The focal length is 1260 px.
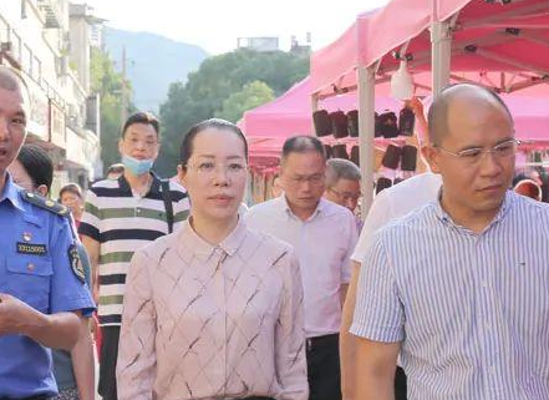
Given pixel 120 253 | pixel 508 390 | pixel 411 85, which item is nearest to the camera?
pixel 508 390

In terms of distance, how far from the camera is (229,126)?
12.3 feet

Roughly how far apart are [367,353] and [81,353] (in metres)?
0.95

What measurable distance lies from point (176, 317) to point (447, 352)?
824mm

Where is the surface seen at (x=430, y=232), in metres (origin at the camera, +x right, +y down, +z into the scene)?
(0.41, 0.09, 3.33)

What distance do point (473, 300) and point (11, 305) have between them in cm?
123

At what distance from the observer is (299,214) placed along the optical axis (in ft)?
19.8

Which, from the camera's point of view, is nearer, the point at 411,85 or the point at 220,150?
the point at 220,150

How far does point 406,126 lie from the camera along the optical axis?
446 inches

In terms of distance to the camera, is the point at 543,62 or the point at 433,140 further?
the point at 543,62

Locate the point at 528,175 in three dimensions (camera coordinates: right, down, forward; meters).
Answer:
(2.52, -0.24, 12.55)

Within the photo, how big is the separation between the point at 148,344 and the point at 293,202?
2382mm

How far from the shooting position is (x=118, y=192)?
6.73m

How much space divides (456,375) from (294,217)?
287 centimetres

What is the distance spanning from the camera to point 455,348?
10.5 ft

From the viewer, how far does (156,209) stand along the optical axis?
6734 mm

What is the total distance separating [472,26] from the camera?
796 centimetres

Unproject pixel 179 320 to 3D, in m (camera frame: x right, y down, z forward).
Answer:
(-0.27, 0.35, 3.60)

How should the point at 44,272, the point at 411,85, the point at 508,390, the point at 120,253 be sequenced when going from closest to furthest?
the point at 508,390 → the point at 44,272 → the point at 120,253 → the point at 411,85

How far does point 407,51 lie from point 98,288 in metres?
4.00

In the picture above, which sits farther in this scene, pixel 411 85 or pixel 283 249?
pixel 411 85

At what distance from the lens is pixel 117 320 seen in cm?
671

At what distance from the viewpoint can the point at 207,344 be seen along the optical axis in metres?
3.58
